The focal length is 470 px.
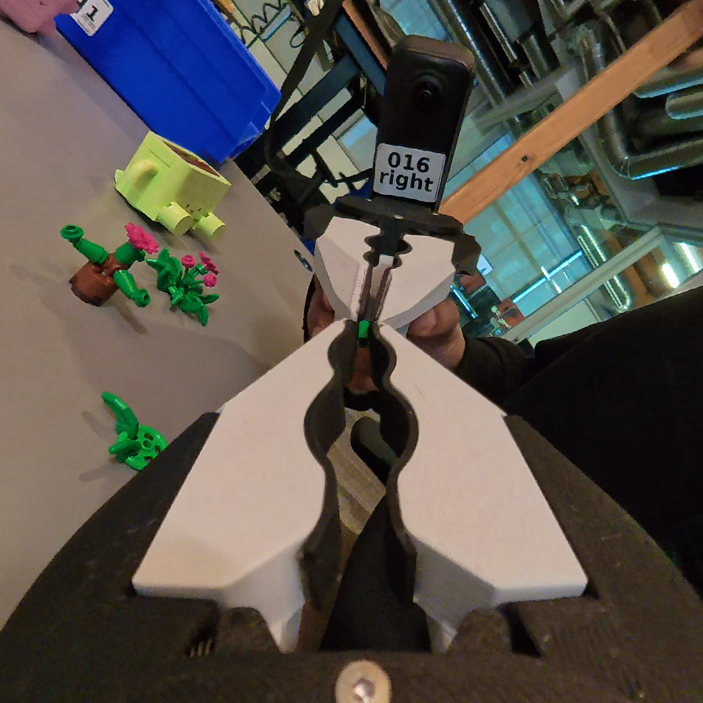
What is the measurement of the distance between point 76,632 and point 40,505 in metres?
0.092

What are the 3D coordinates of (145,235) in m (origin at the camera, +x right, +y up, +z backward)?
(-0.085, 0.048, -0.204)

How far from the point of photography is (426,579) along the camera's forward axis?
0.069 m

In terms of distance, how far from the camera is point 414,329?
0.795 feet

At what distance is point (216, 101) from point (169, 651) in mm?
449

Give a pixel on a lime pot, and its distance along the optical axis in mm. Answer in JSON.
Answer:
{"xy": [173, 186], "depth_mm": 294}

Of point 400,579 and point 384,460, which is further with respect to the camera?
point 384,460

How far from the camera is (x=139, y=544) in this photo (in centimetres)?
7.0

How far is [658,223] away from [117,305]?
4.510 meters

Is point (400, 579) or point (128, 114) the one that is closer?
point (400, 579)

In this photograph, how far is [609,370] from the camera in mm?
299

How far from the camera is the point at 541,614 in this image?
2.32 inches

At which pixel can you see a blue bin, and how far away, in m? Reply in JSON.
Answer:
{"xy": [173, 53], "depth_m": 0.404}

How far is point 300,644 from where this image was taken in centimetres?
18.3

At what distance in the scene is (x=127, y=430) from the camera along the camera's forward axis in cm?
17.0

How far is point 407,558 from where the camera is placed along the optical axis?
7.0 cm

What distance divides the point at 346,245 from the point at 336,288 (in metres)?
0.031

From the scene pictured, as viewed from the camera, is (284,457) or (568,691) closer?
(568,691)

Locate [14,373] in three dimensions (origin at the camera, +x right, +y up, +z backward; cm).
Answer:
(-10.7, -0.8, -15.5)
